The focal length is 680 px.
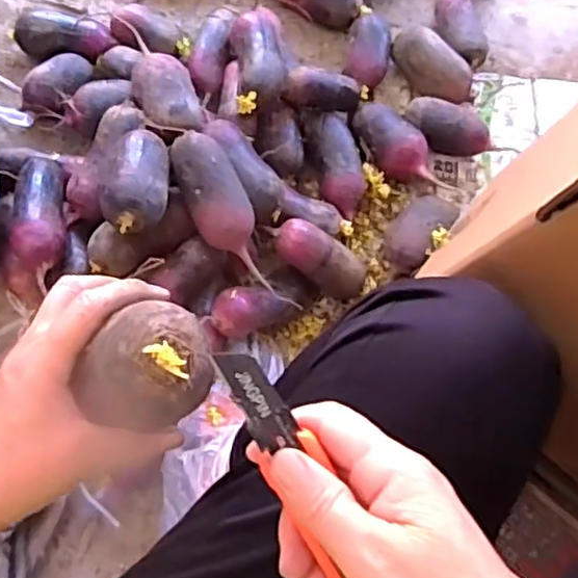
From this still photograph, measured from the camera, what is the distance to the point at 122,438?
0.344 m

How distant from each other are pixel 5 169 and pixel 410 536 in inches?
24.84

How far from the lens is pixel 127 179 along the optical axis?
2.082 ft

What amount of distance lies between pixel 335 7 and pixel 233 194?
352 mm

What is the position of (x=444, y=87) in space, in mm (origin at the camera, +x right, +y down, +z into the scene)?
(185, -246, 824)

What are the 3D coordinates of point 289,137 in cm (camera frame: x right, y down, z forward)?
(-0.1, -18.1, 79.3)

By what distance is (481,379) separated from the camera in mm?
386

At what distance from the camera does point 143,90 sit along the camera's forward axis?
72.3 cm

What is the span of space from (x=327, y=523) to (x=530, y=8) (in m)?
0.883

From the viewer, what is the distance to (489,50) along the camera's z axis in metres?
0.891

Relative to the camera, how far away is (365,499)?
28.9 centimetres

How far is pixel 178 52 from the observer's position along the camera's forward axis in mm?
808

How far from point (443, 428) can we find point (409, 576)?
0.446ft

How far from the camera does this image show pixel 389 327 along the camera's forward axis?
403mm

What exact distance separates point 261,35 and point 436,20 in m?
0.265

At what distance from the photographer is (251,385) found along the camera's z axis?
0.989 ft

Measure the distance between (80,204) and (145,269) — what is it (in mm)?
108

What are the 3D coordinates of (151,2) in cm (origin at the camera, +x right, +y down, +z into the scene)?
(-18.6, -38.9, 86.2)
